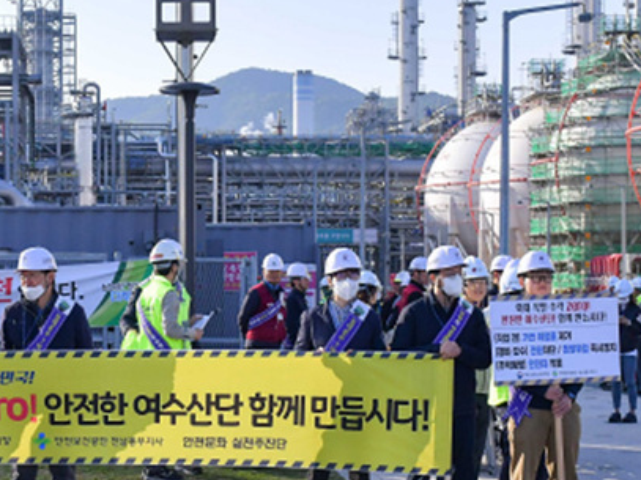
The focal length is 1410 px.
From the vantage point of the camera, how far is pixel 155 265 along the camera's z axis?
11687 mm

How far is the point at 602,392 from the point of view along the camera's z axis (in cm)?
2560

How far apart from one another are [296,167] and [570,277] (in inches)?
832

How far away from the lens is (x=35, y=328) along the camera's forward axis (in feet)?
32.6

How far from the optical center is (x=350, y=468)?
9.73m

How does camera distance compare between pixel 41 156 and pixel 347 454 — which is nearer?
pixel 347 454

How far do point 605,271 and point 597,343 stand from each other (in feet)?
140

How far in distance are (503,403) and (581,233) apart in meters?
48.0

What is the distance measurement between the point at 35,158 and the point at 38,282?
53536mm

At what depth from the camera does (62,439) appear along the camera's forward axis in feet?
31.6

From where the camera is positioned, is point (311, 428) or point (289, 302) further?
point (289, 302)

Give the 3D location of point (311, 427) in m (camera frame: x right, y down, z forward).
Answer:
(-0.07, 1.28, 9.72)

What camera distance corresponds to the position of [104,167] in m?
65.2

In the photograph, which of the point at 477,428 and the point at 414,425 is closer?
the point at 414,425

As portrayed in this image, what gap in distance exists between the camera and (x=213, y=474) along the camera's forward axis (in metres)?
13.1

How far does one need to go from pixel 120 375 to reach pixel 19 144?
49.4 meters

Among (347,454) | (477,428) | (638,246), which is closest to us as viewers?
(347,454)

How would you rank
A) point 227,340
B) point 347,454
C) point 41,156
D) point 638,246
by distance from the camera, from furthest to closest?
1. point 41,156
2. point 638,246
3. point 227,340
4. point 347,454

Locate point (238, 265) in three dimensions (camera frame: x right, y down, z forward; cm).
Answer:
(-116, 36, 2004)

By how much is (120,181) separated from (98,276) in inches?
1758

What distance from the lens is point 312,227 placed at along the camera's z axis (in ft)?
74.7

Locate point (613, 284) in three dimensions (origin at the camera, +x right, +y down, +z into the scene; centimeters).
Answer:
(598, 90, 2989)

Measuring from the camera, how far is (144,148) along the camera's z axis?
2889 inches
